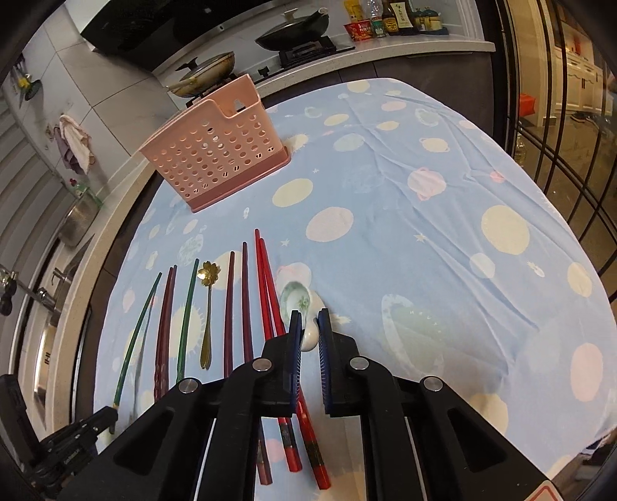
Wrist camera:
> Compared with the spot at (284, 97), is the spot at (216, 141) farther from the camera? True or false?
false
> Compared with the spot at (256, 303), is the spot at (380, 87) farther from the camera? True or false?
true
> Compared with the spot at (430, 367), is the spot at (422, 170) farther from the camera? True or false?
true
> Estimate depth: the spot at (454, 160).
approx. 22.1 cm
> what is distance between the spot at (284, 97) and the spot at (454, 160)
approx. 62.6 cm
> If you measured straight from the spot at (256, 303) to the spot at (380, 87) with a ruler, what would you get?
approx. 49.5 cm
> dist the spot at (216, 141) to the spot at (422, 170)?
approx. 26.2 cm
